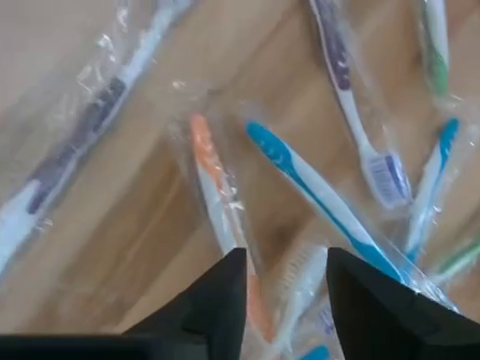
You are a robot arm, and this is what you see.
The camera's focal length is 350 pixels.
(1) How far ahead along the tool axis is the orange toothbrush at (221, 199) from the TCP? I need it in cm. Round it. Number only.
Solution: 5
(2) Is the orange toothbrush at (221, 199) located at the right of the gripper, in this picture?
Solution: No
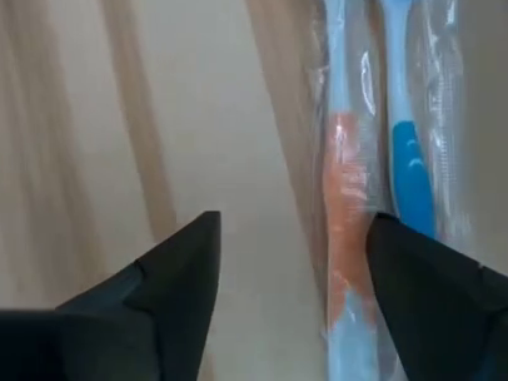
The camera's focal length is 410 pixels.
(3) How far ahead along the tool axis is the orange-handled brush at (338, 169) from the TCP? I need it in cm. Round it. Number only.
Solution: 2
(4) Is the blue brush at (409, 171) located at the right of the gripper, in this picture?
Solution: Yes
